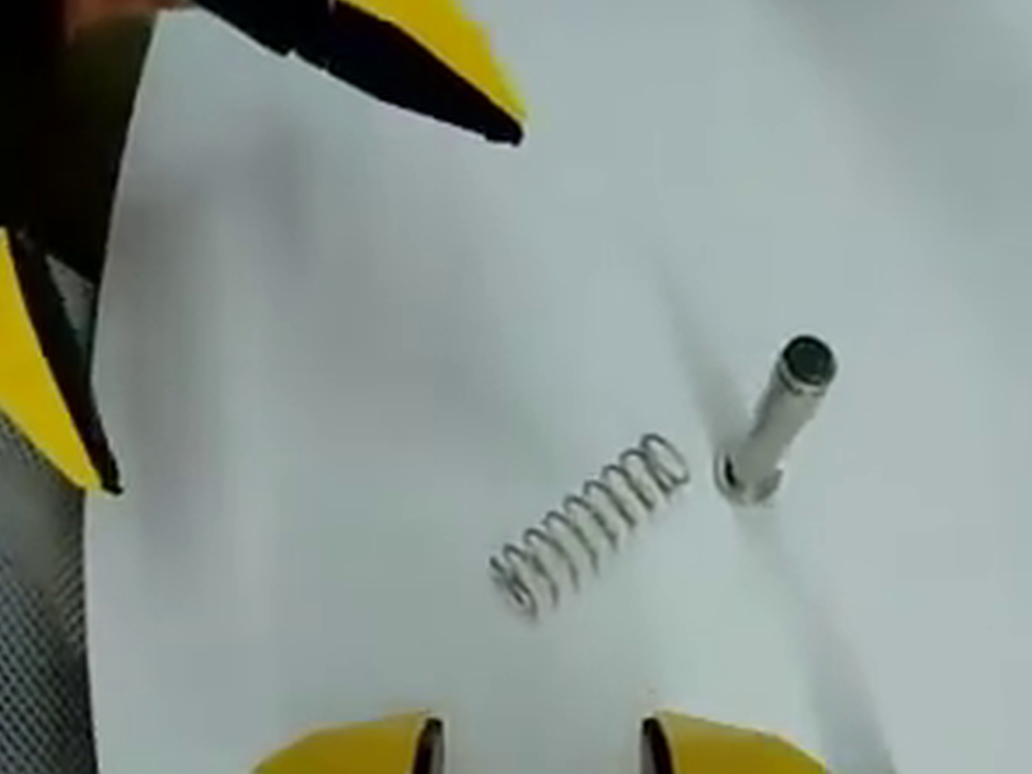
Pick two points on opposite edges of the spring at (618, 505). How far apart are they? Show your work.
Real size: about 5.7 cm
Edge pixels: (505, 595), (681, 455)
Size in pixels = sqrt((681 - 505)^2 + (595 - 455)^2) = 225 px
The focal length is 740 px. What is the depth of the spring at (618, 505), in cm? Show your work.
Distance = focal length * real size / size in pixels = 740 * 5.7 / 225 = 18.7 cm
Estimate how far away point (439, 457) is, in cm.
19.4
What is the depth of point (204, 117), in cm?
27.0
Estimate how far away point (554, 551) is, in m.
0.180
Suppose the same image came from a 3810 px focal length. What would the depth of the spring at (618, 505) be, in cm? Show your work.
Distance = focal length * real size / size in pixels = 3810 * 5.7 / 225 = 96.5 cm
